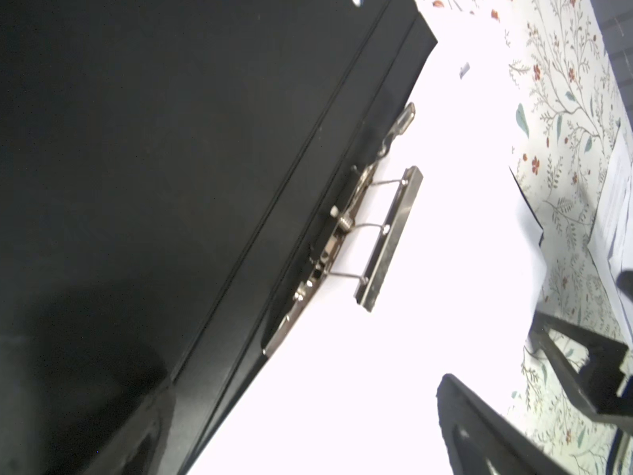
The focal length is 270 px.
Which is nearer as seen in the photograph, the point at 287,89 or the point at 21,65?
the point at 21,65

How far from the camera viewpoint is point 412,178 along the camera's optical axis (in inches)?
5.08

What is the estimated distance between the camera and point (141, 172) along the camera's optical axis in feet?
0.29

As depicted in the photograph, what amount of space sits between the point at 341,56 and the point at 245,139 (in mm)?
68

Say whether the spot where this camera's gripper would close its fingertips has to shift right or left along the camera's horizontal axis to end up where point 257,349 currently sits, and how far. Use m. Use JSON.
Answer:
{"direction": "left", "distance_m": 0.021}

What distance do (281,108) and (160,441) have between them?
124mm

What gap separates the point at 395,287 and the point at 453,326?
0.07m

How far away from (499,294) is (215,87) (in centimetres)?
24.9

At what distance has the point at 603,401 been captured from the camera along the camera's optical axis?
230 millimetres

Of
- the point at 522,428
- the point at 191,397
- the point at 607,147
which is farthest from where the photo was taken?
the point at 607,147

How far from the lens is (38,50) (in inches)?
2.91

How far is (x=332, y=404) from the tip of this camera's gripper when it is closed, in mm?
46

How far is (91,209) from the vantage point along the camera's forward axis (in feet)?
0.27

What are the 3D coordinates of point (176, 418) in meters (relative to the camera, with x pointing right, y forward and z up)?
(-0.053, 0.098, -0.064)

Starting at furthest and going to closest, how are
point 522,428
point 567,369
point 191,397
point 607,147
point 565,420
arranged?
point 607,147
point 565,420
point 522,428
point 567,369
point 191,397

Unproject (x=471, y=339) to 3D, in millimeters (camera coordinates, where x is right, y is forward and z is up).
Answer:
(116, 205, -71)

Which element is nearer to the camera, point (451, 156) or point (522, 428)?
point (451, 156)

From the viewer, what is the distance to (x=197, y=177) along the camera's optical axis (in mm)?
98

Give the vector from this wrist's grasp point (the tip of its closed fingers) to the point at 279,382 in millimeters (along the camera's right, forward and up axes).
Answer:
(-12, 25, -10)

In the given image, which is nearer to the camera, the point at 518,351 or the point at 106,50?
the point at 106,50

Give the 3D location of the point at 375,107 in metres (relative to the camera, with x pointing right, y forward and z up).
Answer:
(0.032, 0.146, 0.066)

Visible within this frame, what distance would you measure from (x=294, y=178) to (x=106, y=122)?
70 mm

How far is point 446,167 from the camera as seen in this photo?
181 millimetres

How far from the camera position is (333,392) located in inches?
5.14

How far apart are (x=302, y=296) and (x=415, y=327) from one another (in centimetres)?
8.5

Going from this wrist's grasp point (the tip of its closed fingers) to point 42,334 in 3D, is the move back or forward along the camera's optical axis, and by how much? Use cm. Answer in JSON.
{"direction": "back", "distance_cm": 1.8}

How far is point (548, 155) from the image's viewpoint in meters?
0.28
